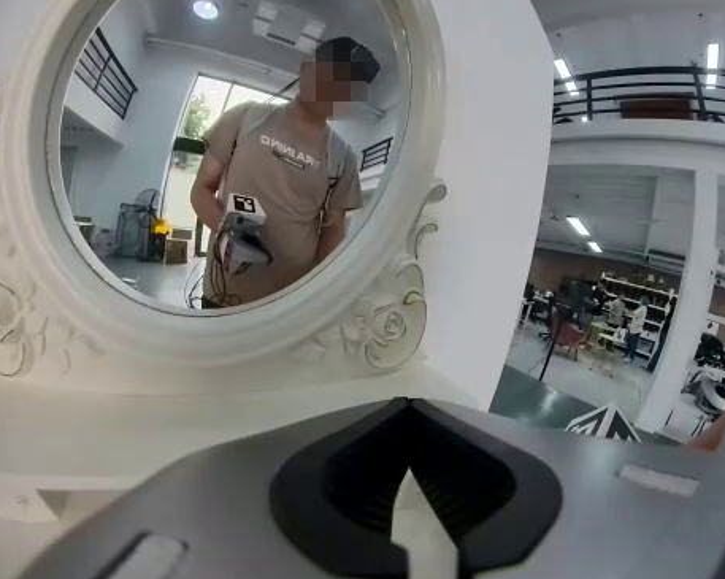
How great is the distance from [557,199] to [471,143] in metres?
3.815

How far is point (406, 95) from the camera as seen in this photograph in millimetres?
284

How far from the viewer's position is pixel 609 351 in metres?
2.877

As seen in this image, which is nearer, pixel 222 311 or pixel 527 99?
pixel 222 311

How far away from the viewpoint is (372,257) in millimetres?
302

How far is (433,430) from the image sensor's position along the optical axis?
3.17 inches

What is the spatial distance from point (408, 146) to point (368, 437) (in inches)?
13.29

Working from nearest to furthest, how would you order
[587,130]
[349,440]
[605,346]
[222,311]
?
[349,440] → [222,311] → [587,130] → [605,346]

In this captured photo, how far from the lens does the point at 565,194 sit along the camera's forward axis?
254.8 centimetres

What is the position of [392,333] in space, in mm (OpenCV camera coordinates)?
(43, 65, 341)

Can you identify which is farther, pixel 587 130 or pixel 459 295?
pixel 587 130

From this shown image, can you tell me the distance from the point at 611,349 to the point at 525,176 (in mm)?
4833

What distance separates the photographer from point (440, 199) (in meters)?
0.335

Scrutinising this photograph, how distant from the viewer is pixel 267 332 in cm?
26.3

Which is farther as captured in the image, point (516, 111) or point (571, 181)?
point (571, 181)

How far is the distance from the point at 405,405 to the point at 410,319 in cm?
28.2

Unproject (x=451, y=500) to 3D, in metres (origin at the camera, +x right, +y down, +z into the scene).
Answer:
(0.029, 0.077, 0.066)

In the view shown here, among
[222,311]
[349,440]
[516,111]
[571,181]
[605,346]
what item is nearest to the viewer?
[349,440]

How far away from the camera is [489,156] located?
0.411m

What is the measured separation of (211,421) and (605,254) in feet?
19.148

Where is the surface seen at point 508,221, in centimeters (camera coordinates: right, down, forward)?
(36.5, -17.5, 52.1)

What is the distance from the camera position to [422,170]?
30.2 cm

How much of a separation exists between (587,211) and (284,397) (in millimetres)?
4512
